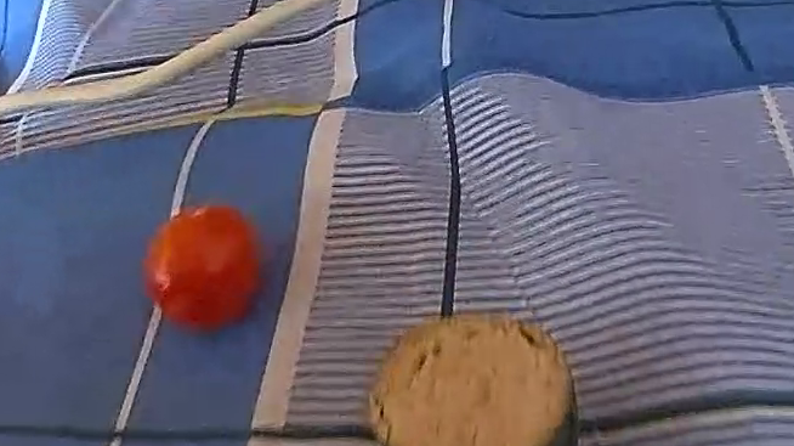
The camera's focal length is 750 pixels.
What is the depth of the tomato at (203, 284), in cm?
17.3
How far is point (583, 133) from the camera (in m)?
0.190
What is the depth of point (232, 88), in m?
0.230
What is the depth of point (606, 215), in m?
0.175
